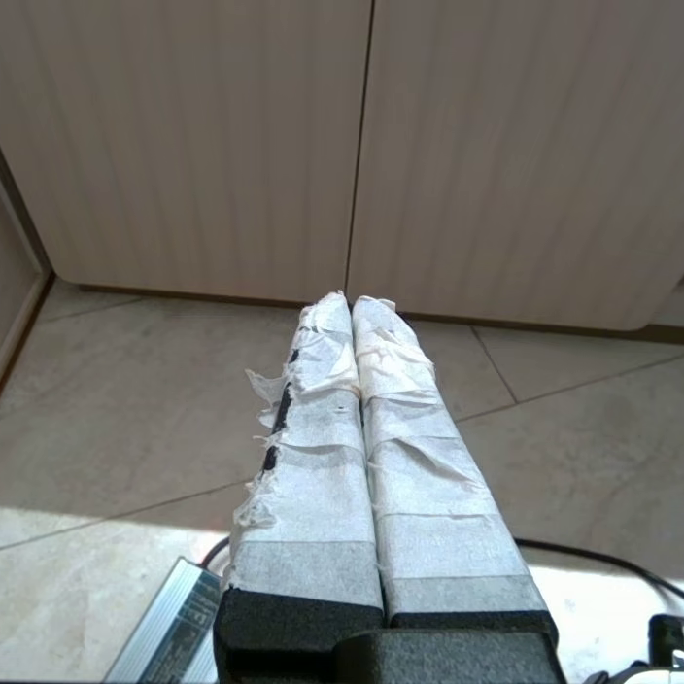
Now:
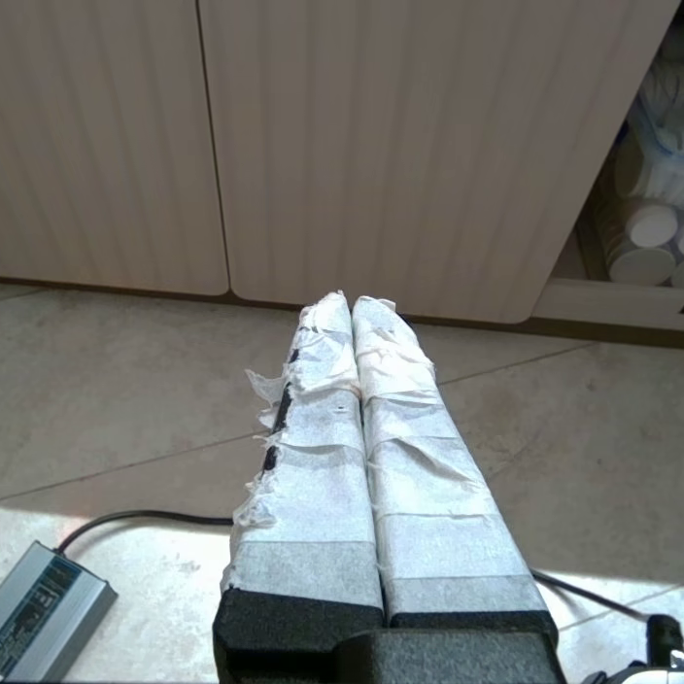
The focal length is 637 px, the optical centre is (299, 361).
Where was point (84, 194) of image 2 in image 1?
[211, 204]
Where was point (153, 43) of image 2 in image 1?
[317, 52]
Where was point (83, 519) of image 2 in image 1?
[216, 533]
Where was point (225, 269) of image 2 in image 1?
[343, 277]
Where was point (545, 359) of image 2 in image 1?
[658, 366]
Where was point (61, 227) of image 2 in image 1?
[180, 237]
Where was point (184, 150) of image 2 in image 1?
[325, 159]
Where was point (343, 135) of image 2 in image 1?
[495, 144]
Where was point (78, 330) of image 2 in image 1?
[185, 340]
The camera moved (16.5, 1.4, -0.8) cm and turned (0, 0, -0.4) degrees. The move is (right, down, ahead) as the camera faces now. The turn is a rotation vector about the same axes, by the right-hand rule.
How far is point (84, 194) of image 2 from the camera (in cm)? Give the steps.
Same point in image 1: (211, 204)
Lens distortion: small
Corrected for the turn = (211, 204) rotated by (0, 0, 0.4) degrees = (212, 203)
Disparity in x = 212 - 84 = 128 px
Pixels from centre = 212 - 299 = -87 px
Depth = (focal length × move right - pixels from centre × move ahead) / disparity = (637 × 16.5 - (-87) × (-0.8)) / 128 = (10510.5 - 69.6) / 128 = 10440.9 / 128 = 81.6 cm
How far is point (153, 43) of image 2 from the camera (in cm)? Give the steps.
Same point in image 1: (317, 52)
Lens distortion: small
Corrected for the turn = (317, 52) rotated by (0, 0, 0.4) degrees = (319, 52)
Disparity in x = 319 - 153 = 166 px
Pixels from centre = 319 - 299 = 20 px
Depth = (focal length × move right - pixels from centre × move ahead) / disparity = (637 × 16.5 - 20 × (-0.8)) / 166 = (10510.5 - (-16)) / 166 = 10526.5 / 166 = 63.4 cm
